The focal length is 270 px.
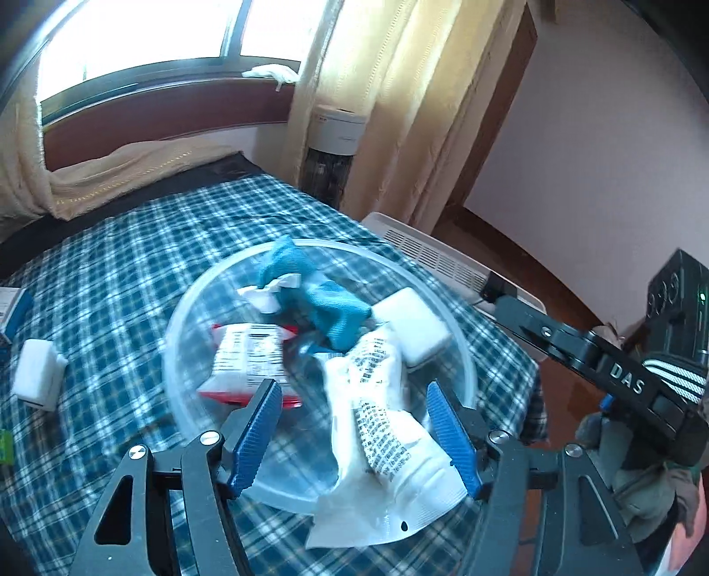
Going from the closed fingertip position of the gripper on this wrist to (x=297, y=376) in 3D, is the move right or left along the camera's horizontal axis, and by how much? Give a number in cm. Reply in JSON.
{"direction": "left", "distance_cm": 4.3}

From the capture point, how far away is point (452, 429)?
8.4cm

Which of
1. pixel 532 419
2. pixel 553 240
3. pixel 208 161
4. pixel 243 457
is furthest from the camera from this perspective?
pixel 553 240

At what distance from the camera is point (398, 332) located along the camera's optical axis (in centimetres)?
20.7

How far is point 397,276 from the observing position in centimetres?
26.2

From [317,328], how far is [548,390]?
65.59 inches

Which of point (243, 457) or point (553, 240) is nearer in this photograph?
point (243, 457)

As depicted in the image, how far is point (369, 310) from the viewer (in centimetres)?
19.8

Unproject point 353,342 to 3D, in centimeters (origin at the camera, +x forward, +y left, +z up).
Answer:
(19.2, 0.2, -2.2)

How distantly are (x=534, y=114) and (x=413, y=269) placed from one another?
2.444 metres

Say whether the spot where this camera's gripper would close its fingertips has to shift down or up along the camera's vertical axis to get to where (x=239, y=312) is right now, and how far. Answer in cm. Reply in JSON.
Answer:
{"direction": "up", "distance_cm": 3.4}

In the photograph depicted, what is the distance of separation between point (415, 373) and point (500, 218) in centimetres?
252.7

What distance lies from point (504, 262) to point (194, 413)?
2.519m

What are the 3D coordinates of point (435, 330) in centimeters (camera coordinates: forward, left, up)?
(20.5, -6.1, -1.5)

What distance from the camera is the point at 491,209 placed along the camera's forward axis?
2206 millimetres

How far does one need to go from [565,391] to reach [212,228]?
6.334ft

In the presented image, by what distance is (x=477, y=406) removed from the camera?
21.0 centimetres

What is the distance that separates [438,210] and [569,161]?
157.1cm

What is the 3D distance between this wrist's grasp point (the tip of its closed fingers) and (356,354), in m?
0.051

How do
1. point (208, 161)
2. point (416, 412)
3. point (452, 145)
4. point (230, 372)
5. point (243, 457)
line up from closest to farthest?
1. point (243, 457)
2. point (230, 372)
3. point (416, 412)
4. point (208, 161)
5. point (452, 145)

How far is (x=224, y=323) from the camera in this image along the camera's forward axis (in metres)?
0.206

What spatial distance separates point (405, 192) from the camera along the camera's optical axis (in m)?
1.006

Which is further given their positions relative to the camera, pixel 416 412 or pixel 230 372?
pixel 416 412

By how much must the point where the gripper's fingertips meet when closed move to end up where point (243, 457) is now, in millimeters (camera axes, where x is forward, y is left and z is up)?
(-61, 34, -9)

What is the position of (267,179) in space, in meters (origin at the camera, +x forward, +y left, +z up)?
(0.393, 0.146, 0.215)

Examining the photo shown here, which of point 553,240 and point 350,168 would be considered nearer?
point 350,168

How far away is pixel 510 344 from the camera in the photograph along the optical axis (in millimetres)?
274
